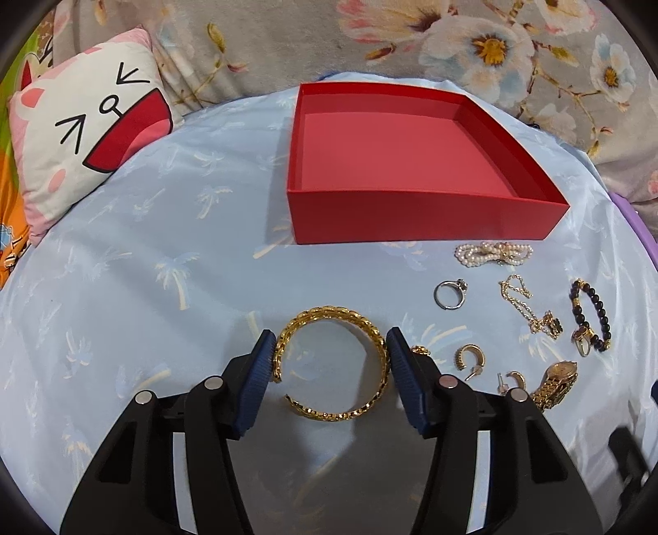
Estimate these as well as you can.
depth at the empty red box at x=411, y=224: 16 cm
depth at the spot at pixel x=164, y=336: 13 cm
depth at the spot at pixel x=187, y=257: 17 cm
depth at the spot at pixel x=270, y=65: 34 cm
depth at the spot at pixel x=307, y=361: 12 cm
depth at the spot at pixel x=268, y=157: 26 cm
